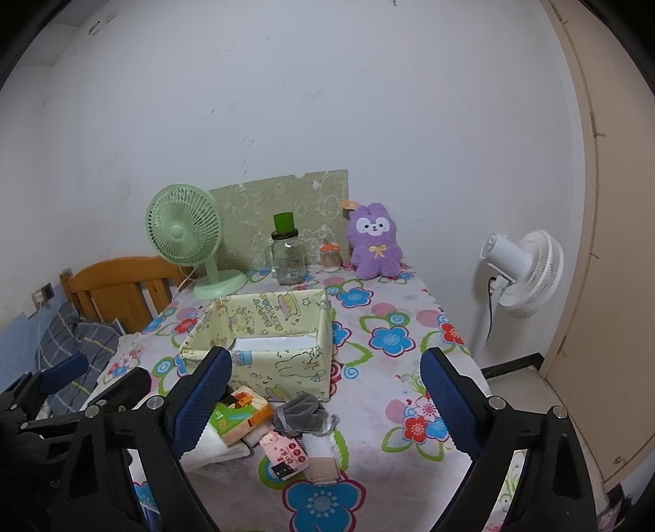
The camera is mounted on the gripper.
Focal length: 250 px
Q1. Ignoring how they appear in the image, which is smaller: the purple plush rabbit or the pink packet?
A1. the pink packet

Q2. Moving the yellow cartoon-print fabric box at (269, 318) toward the white fan: is that a move to the left or to the right in this view?
A2. right

Q3. If a person carried the yellow cartoon-print fabric box at (269, 318) to the pink packet, would they be moving it farther from the camera or closer to the camera?
A3. closer

Q4. Compared to the grey drawstring pouch, does the white fan lie to the left or the right in this wrist-camera image?
A4. right

Q5. Answer farther or closer: relative to the camera, which way must the purple plush rabbit move to reach the grey drawstring pouch?
A5. closer

Q6. Okay, so there's the grey drawstring pouch. Is the white fan farther from the camera than that, or closer?
A6. farther

Q7. Toward the purple plush rabbit, does the yellow cartoon-print fabric box at (269, 318) need to move up or down in the image?
A7. up

Q8. Relative to the white fan, tell me if the pink packet is right or left in the image.
A8. left

